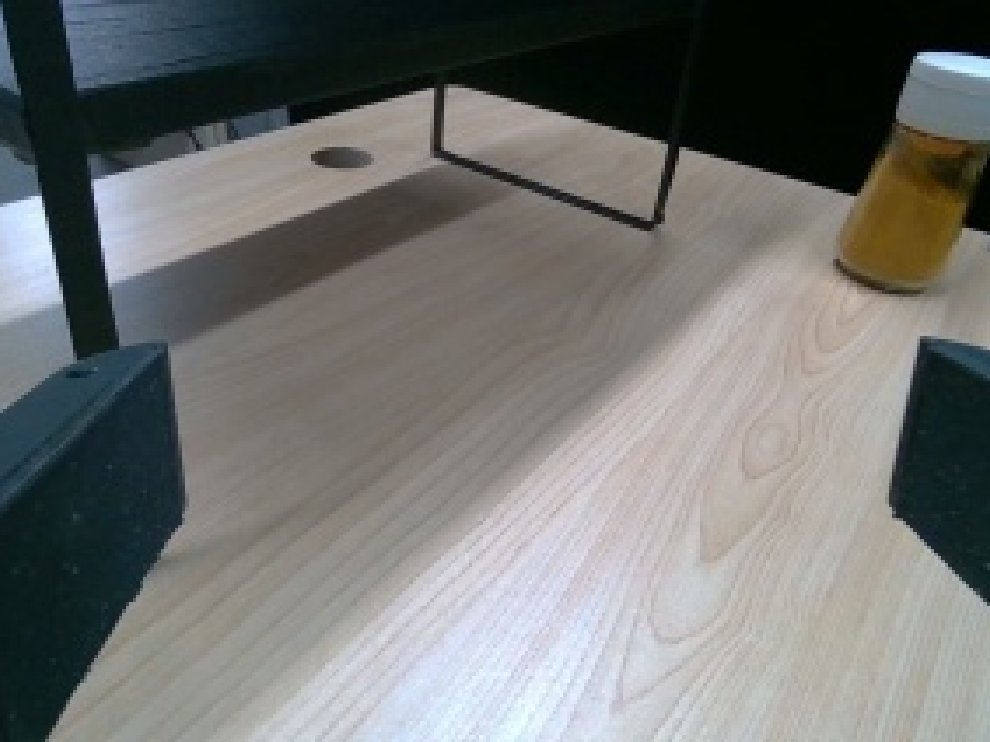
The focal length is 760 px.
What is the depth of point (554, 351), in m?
0.495
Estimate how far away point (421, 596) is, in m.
0.320
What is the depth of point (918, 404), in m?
0.091
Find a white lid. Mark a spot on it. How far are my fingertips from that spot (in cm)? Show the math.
Where the fingertips would meet: pixel (516, 372), depth ≈ 11.4 cm
White lid: pixel (960, 96), depth ≈ 53.1 cm
Forward = object depth − fingertip depth = 53.1 − 11.4 = 41.7 cm
Right of the fingertips ≈ 34.8 cm
Down from the fingertips ≈ -16.7 cm
Total distance = √(forward² + right² + down²) = √(41.7² + 34.8² + (-16.7)²) = 56.8 cm
